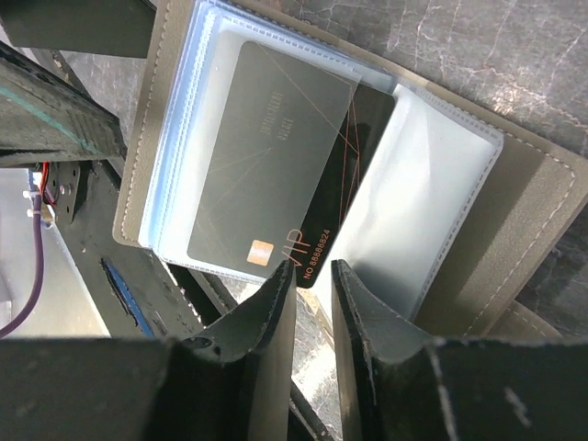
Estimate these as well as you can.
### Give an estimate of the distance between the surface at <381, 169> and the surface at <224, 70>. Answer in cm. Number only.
6

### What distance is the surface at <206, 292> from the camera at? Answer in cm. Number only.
25

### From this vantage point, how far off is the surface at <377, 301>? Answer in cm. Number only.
10

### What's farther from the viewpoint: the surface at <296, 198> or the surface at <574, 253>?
surface at <296, 198>

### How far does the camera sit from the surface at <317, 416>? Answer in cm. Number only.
19

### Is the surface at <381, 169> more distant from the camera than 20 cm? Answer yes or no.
no

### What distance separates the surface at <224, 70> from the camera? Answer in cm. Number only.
13

